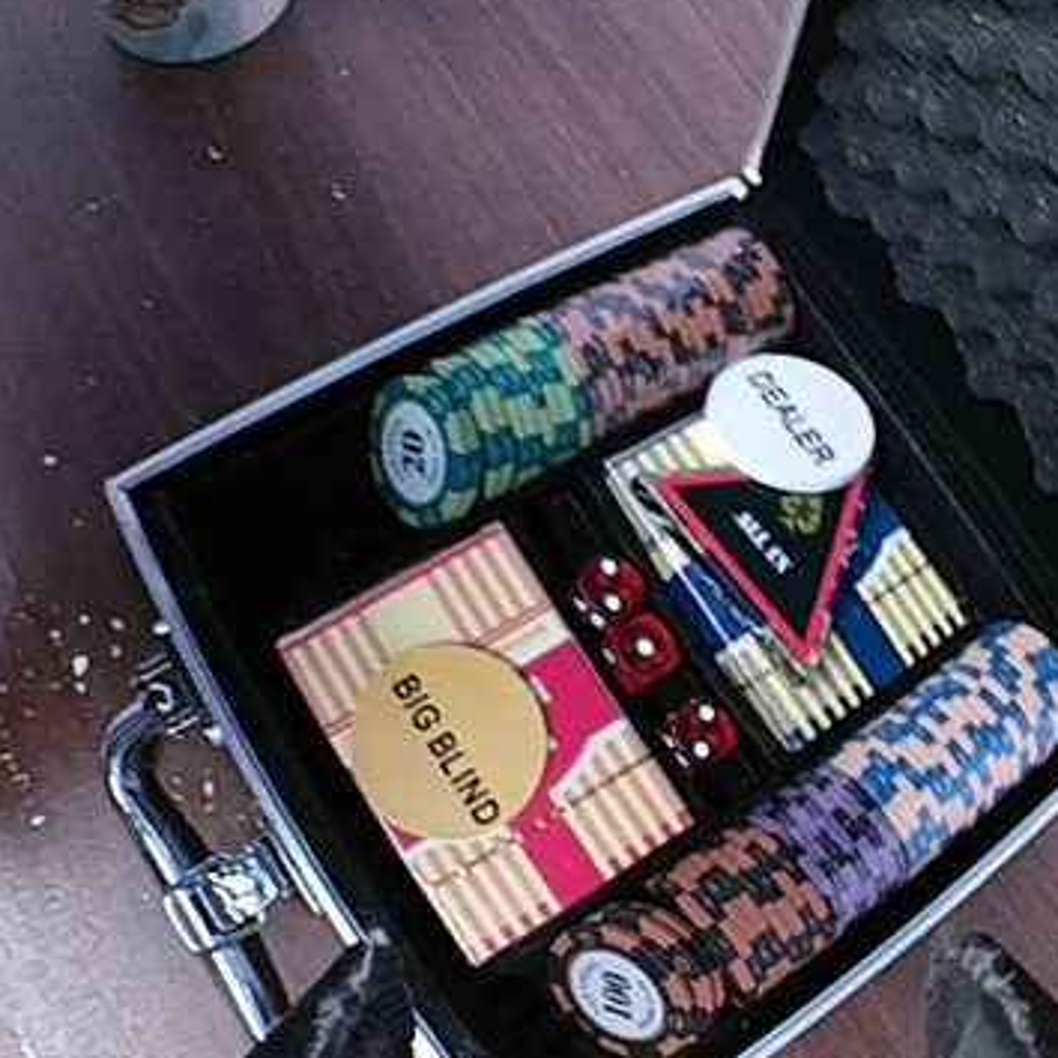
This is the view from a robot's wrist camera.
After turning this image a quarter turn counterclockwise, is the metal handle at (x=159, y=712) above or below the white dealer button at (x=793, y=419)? below
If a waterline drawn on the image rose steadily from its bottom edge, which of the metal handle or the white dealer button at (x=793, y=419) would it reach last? the white dealer button
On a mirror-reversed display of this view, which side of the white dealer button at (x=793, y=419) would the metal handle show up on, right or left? right
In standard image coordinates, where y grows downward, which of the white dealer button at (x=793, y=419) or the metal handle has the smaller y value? the white dealer button
